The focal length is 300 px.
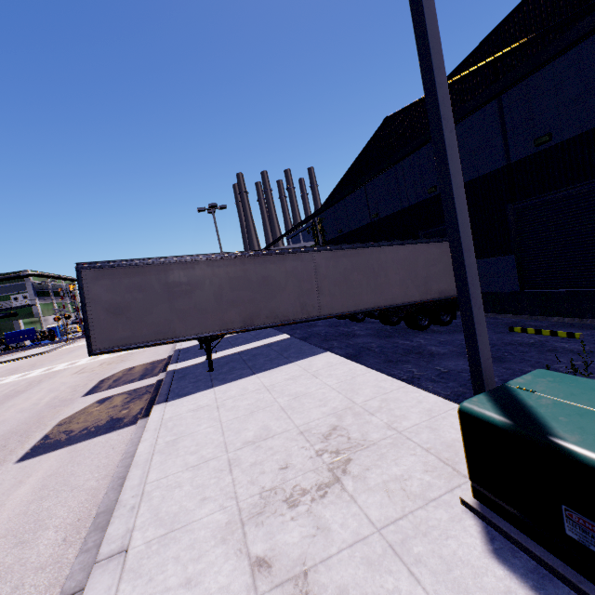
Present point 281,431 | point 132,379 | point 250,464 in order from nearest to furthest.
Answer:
point 250,464
point 281,431
point 132,379

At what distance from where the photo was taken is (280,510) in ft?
11.4

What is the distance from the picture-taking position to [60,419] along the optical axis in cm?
929

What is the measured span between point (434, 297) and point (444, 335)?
2.06 meters

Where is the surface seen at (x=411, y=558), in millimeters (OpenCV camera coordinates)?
(1011, 2315, 2641)

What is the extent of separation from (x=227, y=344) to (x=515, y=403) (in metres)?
13.4

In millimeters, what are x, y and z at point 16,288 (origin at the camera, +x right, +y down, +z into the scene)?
(-57428, -1804, 60750)

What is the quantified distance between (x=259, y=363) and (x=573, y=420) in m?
8.51

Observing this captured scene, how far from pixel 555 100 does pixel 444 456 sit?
12191 mm

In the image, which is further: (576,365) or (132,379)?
(132,379)

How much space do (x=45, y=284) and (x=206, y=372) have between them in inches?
3109

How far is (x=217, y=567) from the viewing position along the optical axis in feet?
9.62

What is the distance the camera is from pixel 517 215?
1174 cm

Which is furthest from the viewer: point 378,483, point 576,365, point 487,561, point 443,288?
point 443,288

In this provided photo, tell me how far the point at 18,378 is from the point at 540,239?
29.4 m

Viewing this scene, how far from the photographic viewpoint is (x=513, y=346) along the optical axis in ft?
30.6

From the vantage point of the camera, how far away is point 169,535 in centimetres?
345

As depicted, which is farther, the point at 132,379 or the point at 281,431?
the point at 132,379

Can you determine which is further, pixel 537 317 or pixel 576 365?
pixel 537 317

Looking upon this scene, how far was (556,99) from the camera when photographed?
31.8 feet

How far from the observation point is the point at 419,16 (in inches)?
127

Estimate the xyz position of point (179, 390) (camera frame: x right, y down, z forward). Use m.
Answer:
(-3.50, 2.78, 8.86)

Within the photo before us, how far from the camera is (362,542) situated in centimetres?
288
